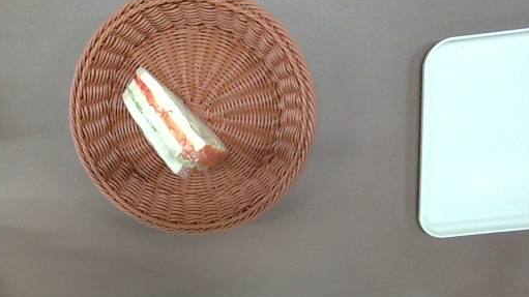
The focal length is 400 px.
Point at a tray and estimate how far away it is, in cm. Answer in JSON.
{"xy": [482, 137], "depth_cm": 52.3}
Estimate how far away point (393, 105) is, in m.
0.517
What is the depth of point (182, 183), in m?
0.541
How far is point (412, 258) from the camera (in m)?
0.575
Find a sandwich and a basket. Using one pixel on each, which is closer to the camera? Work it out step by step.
Sandwich: pixel (170, 122), depth ≈ 43.4 cm
Basket: pixel (280, 178), depth ≈ 49.8 cm
Comparison: 43.4 < 49.8
Closer to the camera: sandwich
